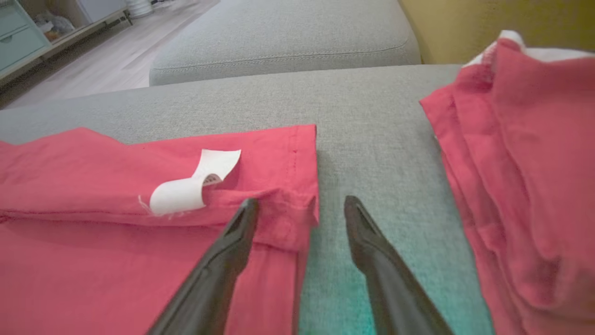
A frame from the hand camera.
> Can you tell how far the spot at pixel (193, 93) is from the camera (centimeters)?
25 cm
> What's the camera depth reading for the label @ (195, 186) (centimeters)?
11 cm
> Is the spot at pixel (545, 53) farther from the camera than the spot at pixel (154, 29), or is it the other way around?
the spot at pixel (154, 29)
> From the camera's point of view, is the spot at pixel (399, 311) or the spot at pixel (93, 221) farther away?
the spot at pixel (93, 221)
